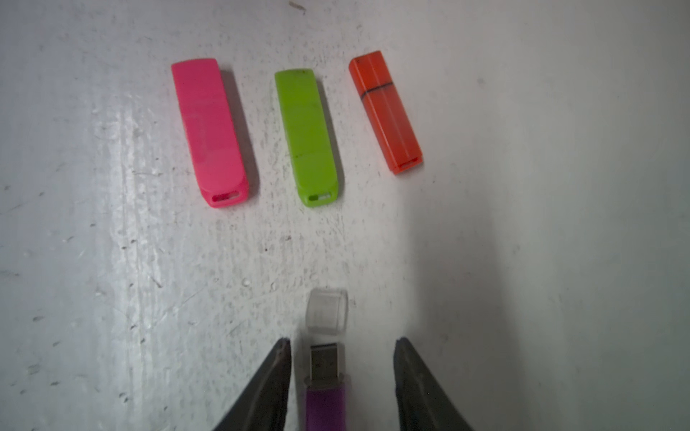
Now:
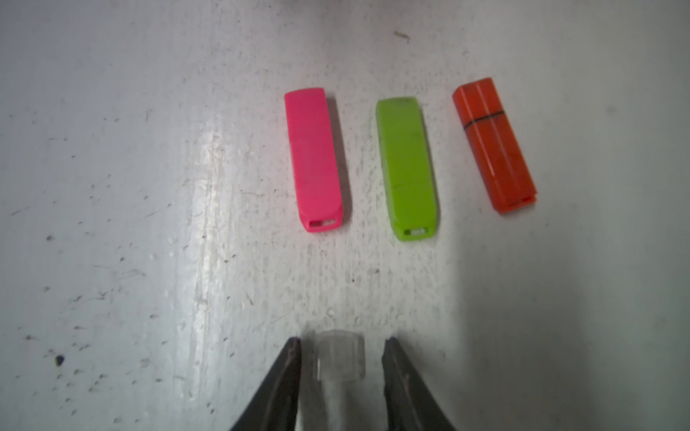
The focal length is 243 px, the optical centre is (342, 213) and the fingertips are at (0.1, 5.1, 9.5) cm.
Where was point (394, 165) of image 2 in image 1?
[294, 135]
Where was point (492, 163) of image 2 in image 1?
[384, 130]
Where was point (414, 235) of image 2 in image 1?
[321, 200]
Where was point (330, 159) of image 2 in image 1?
[229, 133]
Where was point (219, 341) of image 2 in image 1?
[126, 330]
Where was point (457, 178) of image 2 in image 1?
[358, 145]
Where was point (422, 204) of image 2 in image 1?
[323, 171]
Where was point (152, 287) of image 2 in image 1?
[31, 287]
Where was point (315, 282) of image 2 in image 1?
[227, 256]
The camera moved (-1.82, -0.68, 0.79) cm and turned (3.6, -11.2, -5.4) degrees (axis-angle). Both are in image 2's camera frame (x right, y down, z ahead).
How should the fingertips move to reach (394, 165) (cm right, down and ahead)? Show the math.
Same point in image 1: (294, 135)
Lens distortion: small
With the camera's turn undone = (294, 135) rotated by (-3.6, 11.2, 5.4) degrees = (349, 151)
Disparity in x = 349 − 394 = -45 px
Pixels from centre = 349 − 342 = 7 px
Depth = (focal length × move right − pixels from centre × move ahead) / disparity = (243 × (-1.82) − 7 × 0.79) / (-45) = (-442.26 − 5.53) / (-45) = -447.79 / (-45) = 10.0 cm
Right of the camera ≈ 2.1 cm
Down from the camera ≈ -1.8 cm
Offset = (right, down, depth) − fingertips = (2.1, -1.8, 10.0) − (0.1, 5.1, 9.5) = (2.0, -6.9, 0.5) cm
Would closing now pinch that exact spot? no
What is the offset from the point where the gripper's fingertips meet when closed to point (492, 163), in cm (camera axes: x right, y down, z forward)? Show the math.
Same point in image 1: (384, 130)
Lens distortion: small
With the camera's turn undone = (384, 130) rotated by (-3.6, 11.2, 5.4) degrees = (441, 149)
Disparity in x = 441 − 492 = -51 px
Pixels from centre = 441 − 342 = 99 px
Depth = (focal length × move right − pixels from centre × move ahead) / disparity = (243 × (-1.82) − 99 × 0.79) / (-51) = (-442.26 − 78.21) / (-51) = -520.47 / (-51) = 10.2 cm
Right of the camera ≈ 6.3 cm
Down from the camera ≈ -1.9 cm
Offset = (right, down, depth) − fingertips = (6.3, -1.9, 10.2) − (0.1, 5.1, 9.5) = (6.2, -7.0, 0.7) cm
Would closing now pinch that exact spot? no
